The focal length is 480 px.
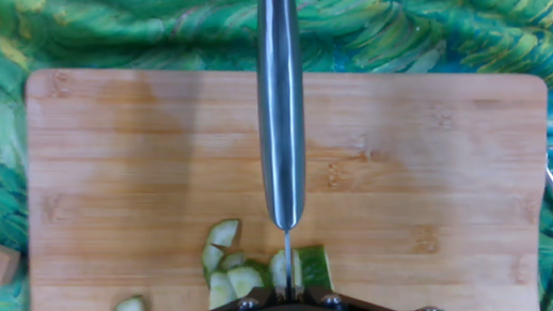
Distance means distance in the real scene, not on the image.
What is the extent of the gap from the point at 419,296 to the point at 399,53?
164mm

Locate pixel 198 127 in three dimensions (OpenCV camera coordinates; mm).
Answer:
(-51, -18, 317)

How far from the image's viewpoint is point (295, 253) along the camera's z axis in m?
0.313

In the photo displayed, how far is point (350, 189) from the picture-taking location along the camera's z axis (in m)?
0.316

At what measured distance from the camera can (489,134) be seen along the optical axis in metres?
0.317

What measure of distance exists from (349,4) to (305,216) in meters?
0.142

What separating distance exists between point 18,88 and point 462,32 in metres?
0.297

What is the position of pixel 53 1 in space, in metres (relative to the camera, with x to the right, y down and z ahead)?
(-0.134, -0.092, 0.298)

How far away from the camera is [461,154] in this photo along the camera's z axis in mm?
316

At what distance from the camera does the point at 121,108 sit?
31.7cm

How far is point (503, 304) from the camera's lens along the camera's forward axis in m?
0.316

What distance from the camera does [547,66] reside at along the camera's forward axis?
0.327m

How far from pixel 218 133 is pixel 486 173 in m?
0.180

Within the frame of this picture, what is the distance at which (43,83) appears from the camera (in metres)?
0.318

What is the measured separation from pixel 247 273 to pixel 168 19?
0.542ft

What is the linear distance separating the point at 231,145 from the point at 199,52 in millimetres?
67

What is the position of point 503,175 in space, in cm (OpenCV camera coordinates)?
(15.1, 1.4, 31.6)

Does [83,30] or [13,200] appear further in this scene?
[13,200]

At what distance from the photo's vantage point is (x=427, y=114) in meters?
0.317
